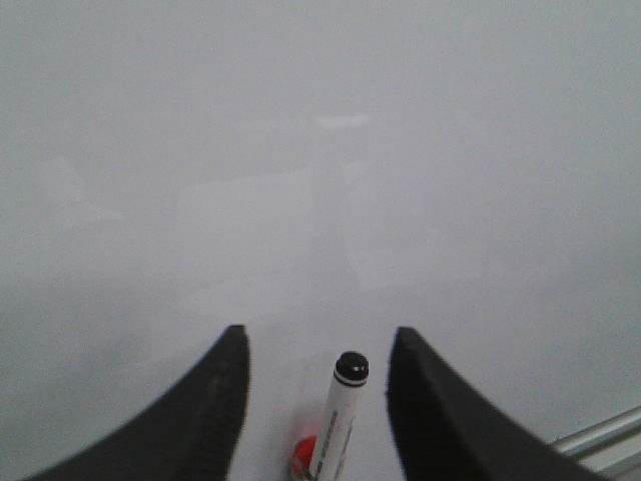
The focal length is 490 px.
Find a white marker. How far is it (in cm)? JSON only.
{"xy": [351, 371], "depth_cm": 20.8}
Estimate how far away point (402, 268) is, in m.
0.231
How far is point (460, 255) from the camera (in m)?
0.242
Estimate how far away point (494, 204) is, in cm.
23.8
